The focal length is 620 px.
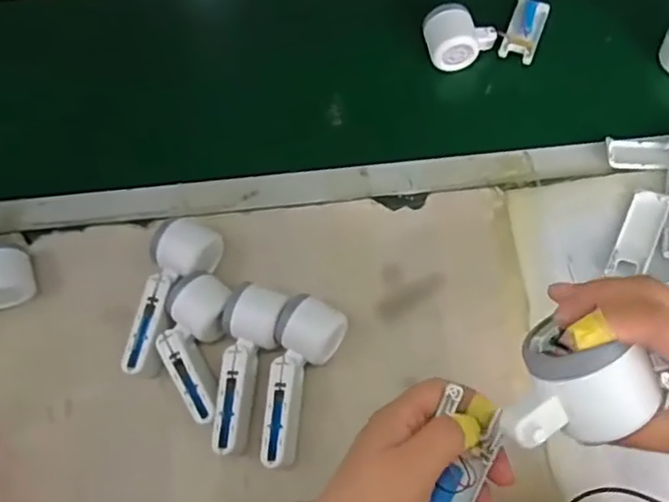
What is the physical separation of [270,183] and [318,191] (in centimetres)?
5.6

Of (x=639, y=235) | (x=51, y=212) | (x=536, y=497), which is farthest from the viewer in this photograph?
(x=51, y=212)

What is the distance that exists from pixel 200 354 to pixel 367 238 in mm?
212

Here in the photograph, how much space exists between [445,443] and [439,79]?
52.5 cm

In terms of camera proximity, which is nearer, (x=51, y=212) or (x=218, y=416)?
(x=218, y=416)

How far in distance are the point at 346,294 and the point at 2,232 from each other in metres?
0.387

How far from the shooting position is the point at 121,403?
0.669m

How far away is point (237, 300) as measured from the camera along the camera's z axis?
2.089 feet

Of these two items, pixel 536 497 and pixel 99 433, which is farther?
pixel 99 433

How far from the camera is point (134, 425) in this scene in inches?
25.96

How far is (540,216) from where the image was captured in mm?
652

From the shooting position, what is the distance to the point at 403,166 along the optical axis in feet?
2.314

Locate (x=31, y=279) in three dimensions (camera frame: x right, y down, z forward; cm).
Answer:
(-31.4, 3.1, 71.4)

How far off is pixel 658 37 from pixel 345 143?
1.260ft

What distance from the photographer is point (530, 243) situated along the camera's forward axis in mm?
646

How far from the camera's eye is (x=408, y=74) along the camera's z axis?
740mm

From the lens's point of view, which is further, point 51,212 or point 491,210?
point 51,212

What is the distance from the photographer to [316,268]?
679 millimetres

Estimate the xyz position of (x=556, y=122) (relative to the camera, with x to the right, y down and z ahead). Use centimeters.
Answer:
(25.4, -14.7, 68.9)

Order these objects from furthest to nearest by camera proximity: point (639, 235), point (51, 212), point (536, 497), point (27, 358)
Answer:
point (51, 212) > point (27, 358) > point (639, 235) > point (536, 497)

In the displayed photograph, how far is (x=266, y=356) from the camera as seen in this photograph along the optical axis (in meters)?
0.657

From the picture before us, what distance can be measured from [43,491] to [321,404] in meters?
0.284

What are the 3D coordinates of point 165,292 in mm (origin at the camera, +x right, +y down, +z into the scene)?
(-166, 43, 662)
